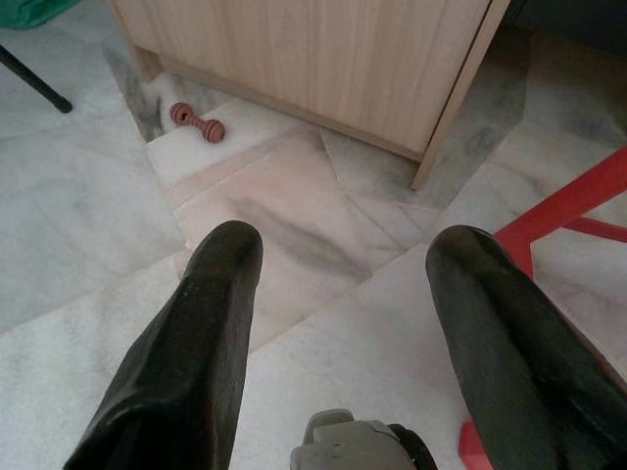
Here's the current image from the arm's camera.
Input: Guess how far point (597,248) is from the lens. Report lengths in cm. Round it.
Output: roughly 65 cm
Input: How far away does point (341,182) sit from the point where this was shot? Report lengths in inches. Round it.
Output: roughly 27 in
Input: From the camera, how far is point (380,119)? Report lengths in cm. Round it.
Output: roughly 59 cm
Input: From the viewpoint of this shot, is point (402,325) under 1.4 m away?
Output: yes
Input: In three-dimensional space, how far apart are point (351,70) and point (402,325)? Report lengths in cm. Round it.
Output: roughly 37 cm
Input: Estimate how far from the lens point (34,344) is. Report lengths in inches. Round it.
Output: roughly 22 in
